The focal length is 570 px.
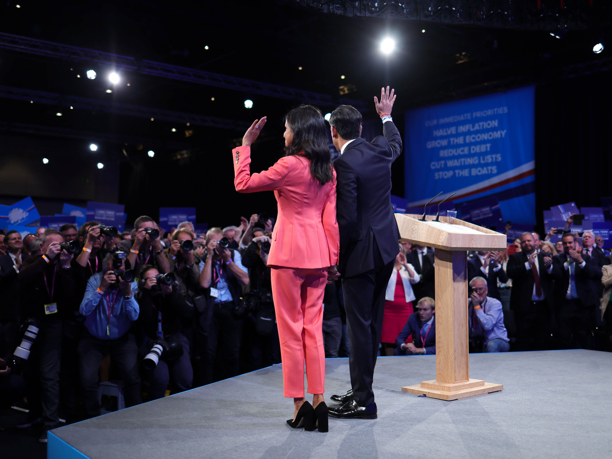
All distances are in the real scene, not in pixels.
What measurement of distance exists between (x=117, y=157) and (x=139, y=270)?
1390 cm

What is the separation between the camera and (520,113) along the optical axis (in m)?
9.05

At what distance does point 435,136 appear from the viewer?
32.9 feet

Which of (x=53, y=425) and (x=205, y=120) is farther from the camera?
(x=205, y=120)

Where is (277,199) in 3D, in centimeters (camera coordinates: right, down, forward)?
(-12, -13, 238)

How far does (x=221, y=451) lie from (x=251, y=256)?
9.19ft

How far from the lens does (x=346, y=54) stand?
9.39m

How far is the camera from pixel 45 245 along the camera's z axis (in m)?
3.87

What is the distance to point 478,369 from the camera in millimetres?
3494

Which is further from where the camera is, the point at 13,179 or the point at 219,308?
the point at 13,179

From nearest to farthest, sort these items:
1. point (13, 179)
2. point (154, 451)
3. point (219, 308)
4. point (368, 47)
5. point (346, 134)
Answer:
point (154, 451) → point (346, 134) → point (219, 308) → point (368, 47) → point (13, 179)

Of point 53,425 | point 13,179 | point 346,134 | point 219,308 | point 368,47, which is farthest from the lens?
point 13,179

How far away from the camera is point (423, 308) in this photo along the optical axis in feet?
16.0

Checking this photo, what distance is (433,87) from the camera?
10.2 meters

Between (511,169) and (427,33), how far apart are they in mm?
2564

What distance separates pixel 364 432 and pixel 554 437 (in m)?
0.72

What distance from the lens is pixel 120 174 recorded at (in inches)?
722

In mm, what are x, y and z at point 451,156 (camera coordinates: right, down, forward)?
(2525, -1268, 9723)

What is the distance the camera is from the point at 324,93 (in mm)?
11627

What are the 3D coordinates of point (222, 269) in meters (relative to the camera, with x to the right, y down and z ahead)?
(-0.69, 0.33, 4.72)

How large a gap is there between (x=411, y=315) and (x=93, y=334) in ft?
8.69

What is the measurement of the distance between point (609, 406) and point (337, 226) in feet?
4.98

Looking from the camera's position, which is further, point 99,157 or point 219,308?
point 99,157
